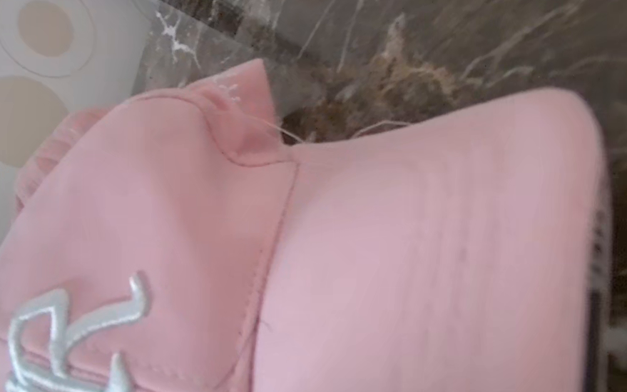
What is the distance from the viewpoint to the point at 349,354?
0.085 m

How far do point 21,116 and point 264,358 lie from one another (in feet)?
2.142

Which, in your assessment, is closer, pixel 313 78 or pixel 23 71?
pixel 313 78

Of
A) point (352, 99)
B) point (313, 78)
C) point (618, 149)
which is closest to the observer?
point (618, 149)

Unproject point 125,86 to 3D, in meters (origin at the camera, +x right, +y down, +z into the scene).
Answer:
(-0.247, -0.132, 0.686)

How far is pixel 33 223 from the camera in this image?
0.147m

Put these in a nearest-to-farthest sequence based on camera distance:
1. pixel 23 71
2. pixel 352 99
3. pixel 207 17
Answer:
1. pixel 352 99
2. pixel 207 17
3. pixel 23 71

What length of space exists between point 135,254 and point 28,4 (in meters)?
0.615

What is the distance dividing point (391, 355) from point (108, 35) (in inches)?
26.86

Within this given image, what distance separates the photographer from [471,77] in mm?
141

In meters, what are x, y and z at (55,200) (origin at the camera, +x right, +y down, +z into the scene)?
(-0.074, 0.002, 0.148)

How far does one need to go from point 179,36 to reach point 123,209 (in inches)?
15.21

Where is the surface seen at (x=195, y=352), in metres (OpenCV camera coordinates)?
(-0.027, 0.034, 0.112)

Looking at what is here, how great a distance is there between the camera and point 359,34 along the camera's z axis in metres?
0.204

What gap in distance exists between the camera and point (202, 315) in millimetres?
115

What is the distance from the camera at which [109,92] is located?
2.234ft

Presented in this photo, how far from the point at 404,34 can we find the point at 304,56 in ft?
0.253

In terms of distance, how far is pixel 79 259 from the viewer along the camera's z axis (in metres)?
0.132

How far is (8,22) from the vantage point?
2.035 ft

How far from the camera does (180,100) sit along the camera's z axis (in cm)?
16.9

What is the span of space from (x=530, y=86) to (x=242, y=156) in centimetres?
8.5

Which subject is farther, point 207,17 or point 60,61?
point 60,61

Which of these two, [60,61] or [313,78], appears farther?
[60,61]
